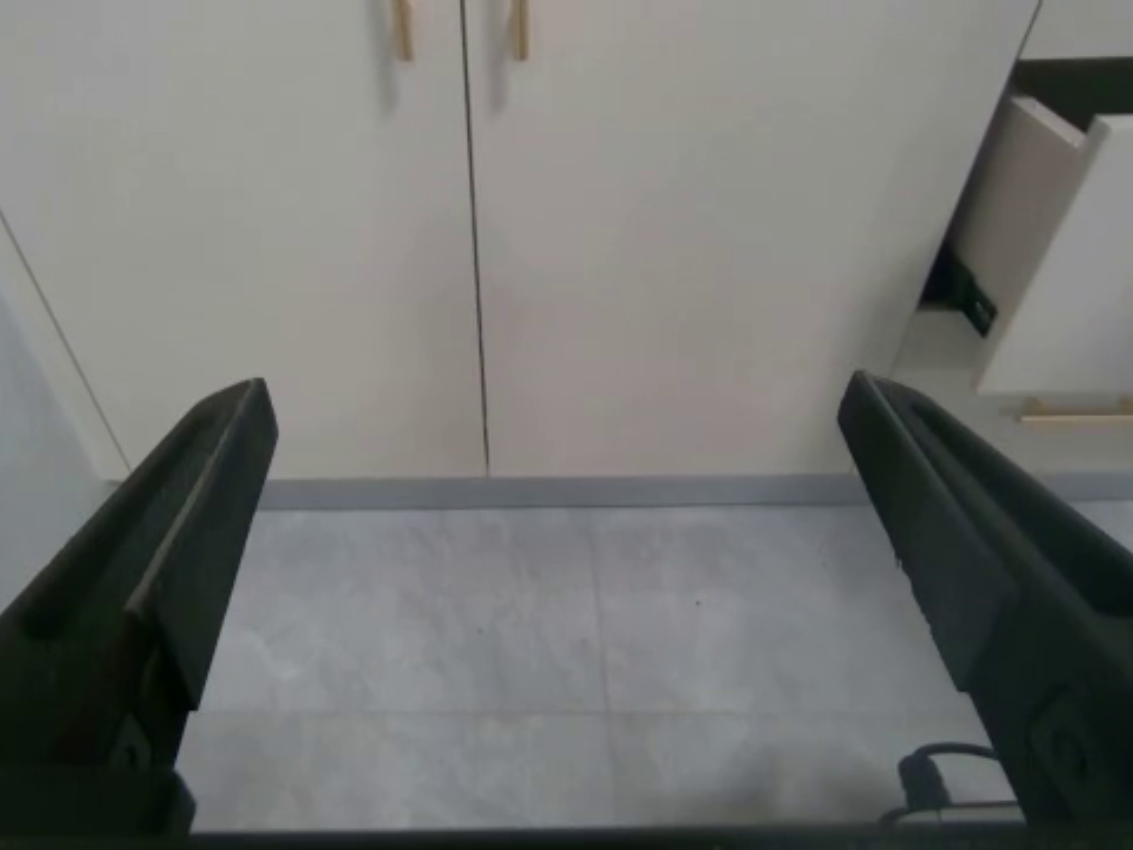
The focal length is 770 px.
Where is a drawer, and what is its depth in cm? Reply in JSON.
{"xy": [1108, 223], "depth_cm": 56.5}
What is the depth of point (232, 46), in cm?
58.0
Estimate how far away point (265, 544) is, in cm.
100.6
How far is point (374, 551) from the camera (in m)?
1.001
